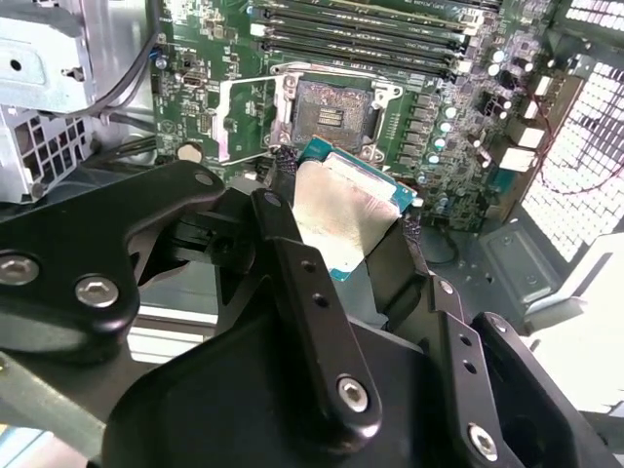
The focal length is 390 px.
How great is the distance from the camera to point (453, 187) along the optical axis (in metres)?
0.346

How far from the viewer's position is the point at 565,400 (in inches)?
3.52

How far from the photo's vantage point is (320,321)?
0.239 ft

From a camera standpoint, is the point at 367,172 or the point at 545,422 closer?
the point at 545,422

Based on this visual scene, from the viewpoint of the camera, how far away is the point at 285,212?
4.24 inches

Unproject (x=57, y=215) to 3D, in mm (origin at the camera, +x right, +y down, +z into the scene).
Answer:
(-47, -3, 71)

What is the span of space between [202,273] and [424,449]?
0.741 feet

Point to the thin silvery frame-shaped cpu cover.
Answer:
[225, 119]

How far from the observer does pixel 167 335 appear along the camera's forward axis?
0.799 ft

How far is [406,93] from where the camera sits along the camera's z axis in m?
0.300

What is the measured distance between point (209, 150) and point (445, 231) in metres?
0.229

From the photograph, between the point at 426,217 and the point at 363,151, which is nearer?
the point at 363,151

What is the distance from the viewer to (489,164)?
0.329 meters

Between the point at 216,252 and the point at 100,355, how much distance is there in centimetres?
4.7

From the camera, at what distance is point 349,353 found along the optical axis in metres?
0.069

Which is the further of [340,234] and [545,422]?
[340,234]

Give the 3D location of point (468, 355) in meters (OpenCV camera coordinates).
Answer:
(0.036, 0.028, 0.087)
